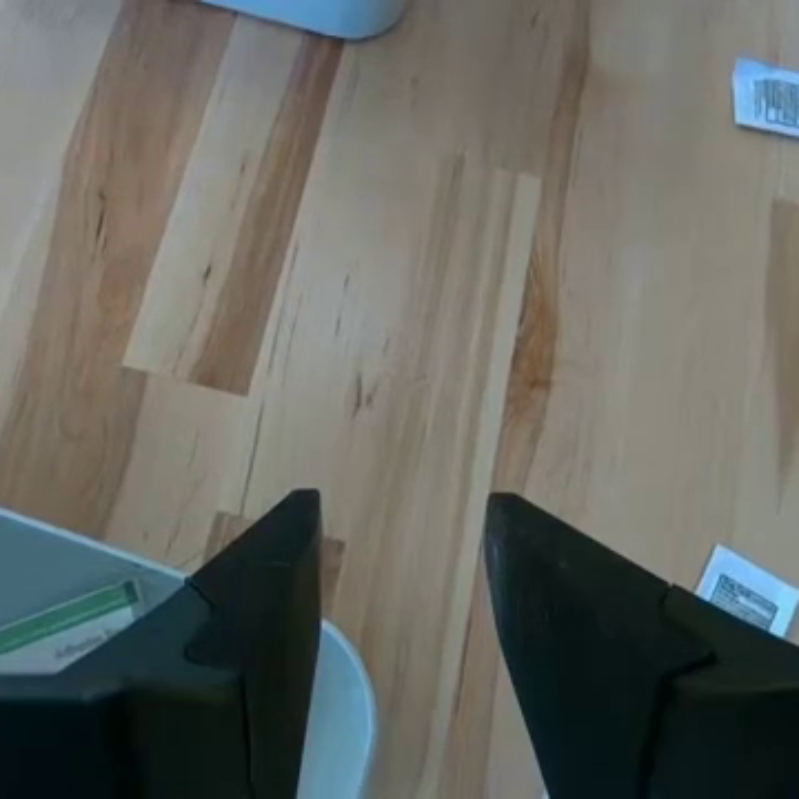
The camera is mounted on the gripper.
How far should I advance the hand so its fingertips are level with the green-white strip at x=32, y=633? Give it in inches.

3.4 in

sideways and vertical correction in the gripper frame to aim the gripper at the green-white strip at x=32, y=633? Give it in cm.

left 10.7 cm / down 8.4 cm

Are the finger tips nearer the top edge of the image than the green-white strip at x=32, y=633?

yes

